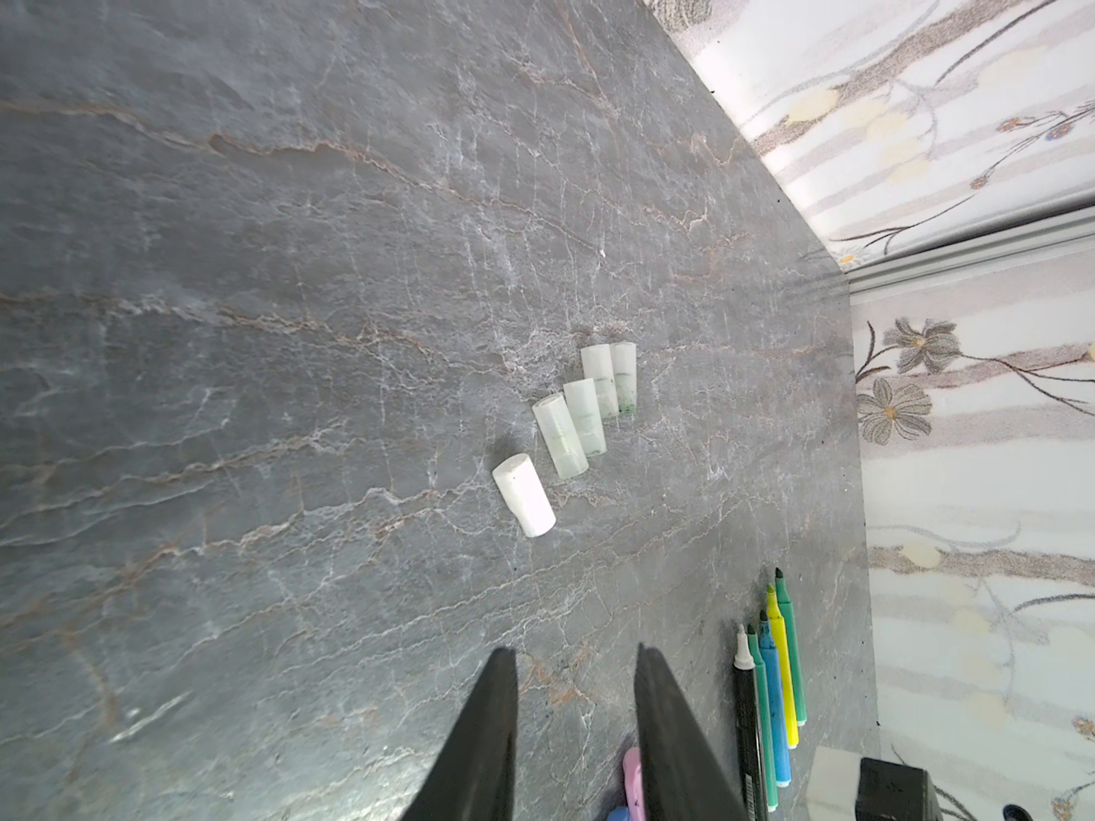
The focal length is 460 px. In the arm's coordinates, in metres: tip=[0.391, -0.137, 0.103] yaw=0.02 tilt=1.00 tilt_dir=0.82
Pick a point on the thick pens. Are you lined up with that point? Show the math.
Thick pens: pixel (773, 683)
Going straight down, the gripper lands at: (576, 671)
Offset right in the image ≈ 0.311 m
Offset up in the image ≈ -0.101 m
Image right, in the arm's axes = (cos(yaw), sin(yaw)) = (cos(0.02), sin(0.02)) = (1.000, 0.020)
Image up, in the arm's axes = (-sin(yaw), cos(yaw)) = (-0.020, 1.000)
Move = offset right × image right + offset up × image up = 0.311 × (1.000, 0.020) + (-0.101) × (-0.020, 1.000) = (0.313, -0.095) m
New position = tip + move = (0.391, -0.137) + (0.313, -0.095) = (0.704, -0.232) m
Length of the move = √(0.313² + (-0.095)²) = 0.327 m
Lined up (within 0.02 m)? 0.327 ≥ 0.02, so no
